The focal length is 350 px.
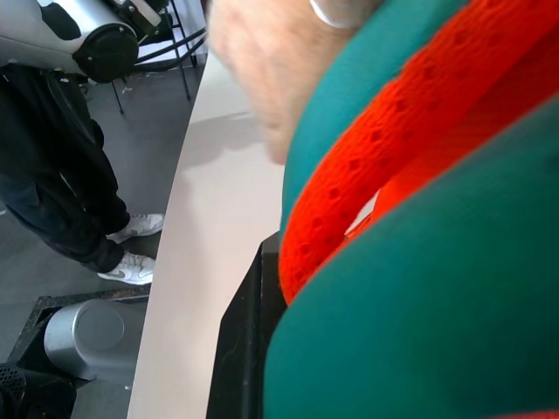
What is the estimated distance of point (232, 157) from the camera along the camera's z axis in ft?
1.33

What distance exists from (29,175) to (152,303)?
2.415 feet

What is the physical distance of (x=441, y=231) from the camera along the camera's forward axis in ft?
0.16

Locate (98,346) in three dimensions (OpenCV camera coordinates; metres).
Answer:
(-0.196, 0.153, 0.379)

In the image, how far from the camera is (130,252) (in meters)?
1.20

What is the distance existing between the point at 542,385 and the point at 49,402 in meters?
0.41

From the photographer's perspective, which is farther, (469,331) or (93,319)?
(93,319)

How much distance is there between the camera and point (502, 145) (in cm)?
5.0

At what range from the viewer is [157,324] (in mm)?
281

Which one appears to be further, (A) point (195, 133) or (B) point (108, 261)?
(B) point (108, 261)

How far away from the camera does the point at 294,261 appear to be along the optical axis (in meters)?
0.06

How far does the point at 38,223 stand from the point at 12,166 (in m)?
0.16

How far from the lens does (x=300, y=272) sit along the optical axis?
65 millimetres

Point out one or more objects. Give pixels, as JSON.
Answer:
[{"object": "orange strap", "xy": [367, 183]}]

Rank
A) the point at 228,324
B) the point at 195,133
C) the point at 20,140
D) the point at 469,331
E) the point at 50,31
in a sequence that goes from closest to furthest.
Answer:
1. the point at 469,331
2. the point at 228,324
3. the point at 50,31
4. the point at 195,133
5. the point at 20,140

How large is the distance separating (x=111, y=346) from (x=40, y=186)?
640mm

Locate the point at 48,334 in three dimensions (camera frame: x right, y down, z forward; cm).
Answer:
(-24.5, 13.6, 36.9)

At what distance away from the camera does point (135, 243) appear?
1224mm
